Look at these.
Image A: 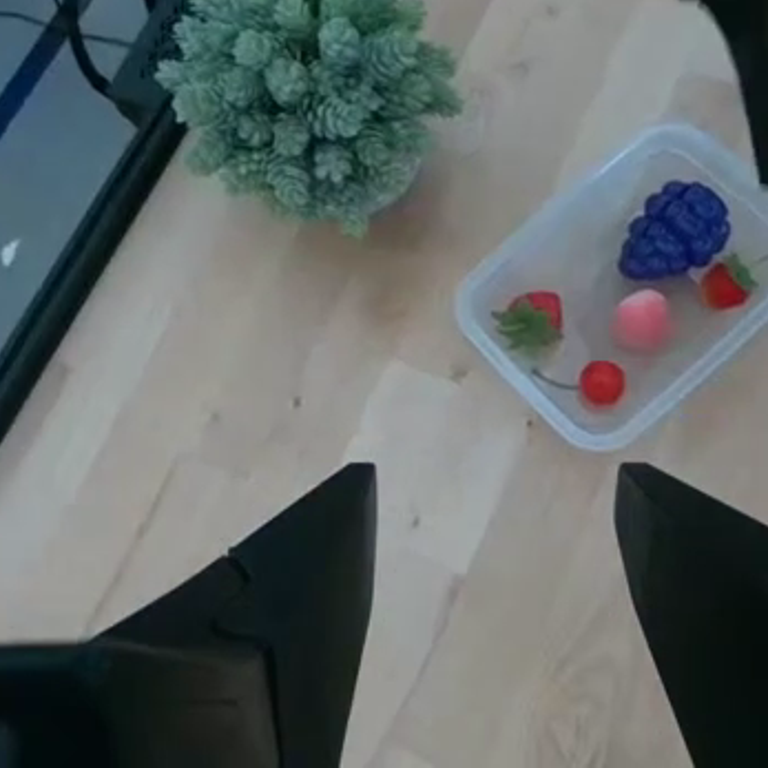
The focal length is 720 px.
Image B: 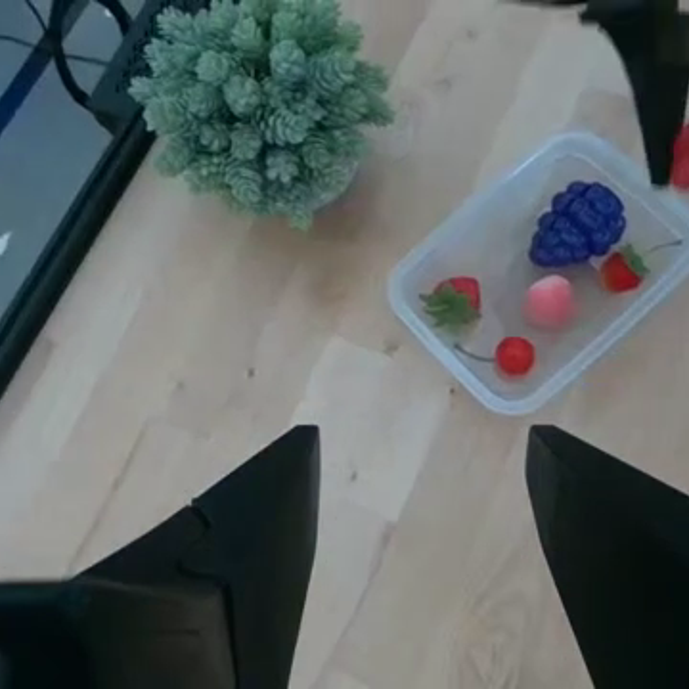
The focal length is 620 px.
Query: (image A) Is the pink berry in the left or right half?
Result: Right
